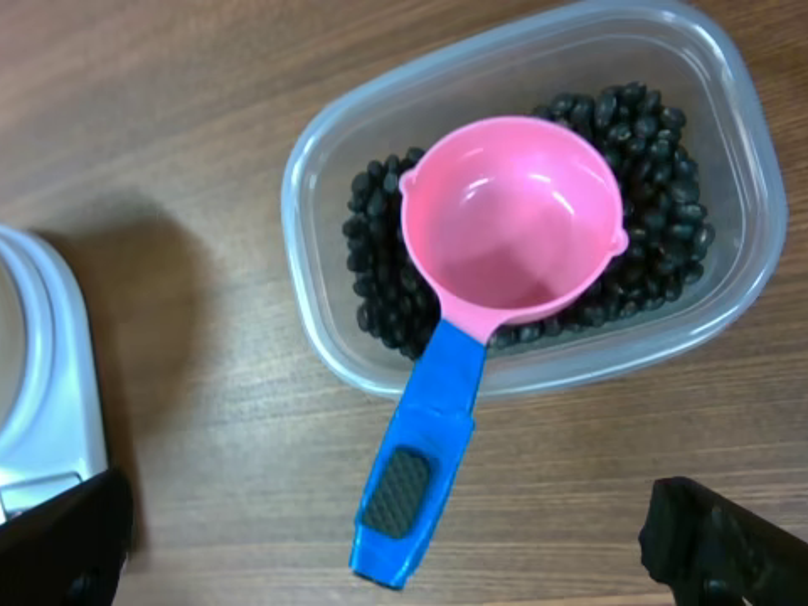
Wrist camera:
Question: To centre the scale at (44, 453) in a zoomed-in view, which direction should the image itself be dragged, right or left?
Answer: right

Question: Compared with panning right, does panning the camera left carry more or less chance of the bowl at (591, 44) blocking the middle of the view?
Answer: less

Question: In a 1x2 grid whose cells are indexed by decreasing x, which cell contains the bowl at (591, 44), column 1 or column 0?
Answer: column 0

